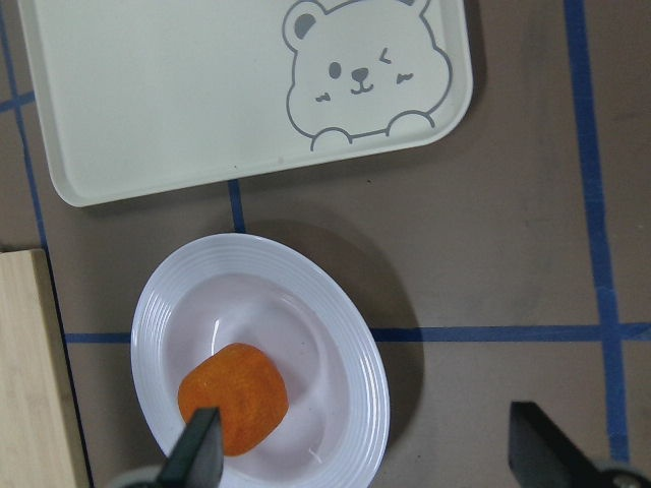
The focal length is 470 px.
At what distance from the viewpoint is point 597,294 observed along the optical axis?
267mm

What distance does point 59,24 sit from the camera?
411 mm

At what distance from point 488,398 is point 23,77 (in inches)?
19.29

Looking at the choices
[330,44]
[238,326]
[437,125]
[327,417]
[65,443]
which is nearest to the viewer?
[437,125]

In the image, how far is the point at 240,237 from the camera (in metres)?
0.325

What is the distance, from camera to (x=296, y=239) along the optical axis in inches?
13.56

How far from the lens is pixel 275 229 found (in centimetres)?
35.1

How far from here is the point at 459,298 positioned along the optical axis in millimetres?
300

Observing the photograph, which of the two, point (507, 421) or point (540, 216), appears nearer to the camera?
point (540, 216)

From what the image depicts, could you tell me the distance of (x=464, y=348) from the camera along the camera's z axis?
303 mm

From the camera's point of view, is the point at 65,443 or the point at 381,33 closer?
the point at 381,33

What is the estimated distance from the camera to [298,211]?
1.117ft

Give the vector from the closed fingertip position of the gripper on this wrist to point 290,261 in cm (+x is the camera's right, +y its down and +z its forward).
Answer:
(-3.8, -4.6, 15.2)

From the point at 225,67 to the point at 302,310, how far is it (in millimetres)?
188

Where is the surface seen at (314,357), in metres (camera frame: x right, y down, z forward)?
(-0.012, 0.086, 0.348)

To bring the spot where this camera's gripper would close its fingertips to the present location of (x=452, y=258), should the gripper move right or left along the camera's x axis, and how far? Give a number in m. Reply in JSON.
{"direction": "right", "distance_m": 0.066}

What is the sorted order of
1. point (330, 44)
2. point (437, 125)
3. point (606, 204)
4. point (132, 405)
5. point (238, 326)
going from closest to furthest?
point (606, 204) < point (437, 125) < point (330, 44) < point (238, 326) < point (132, 405)

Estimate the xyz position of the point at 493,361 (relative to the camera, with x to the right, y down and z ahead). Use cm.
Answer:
(10.2, 7.6, 29.6)

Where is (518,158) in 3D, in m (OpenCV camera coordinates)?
(0.109, -0.049, 0.275)

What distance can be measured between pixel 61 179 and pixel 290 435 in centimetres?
30.5

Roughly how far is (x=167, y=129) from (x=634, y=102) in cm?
32.0

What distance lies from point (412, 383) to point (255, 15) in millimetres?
279

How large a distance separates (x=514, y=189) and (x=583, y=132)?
0.047 metres

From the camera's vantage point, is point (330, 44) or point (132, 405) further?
point (132, 405)

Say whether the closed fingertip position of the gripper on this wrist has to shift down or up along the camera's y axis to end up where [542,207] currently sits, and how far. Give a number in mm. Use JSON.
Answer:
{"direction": "up", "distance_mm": 79}

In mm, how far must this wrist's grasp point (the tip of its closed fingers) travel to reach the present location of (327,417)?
198

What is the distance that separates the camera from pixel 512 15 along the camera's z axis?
26.6 centimetres
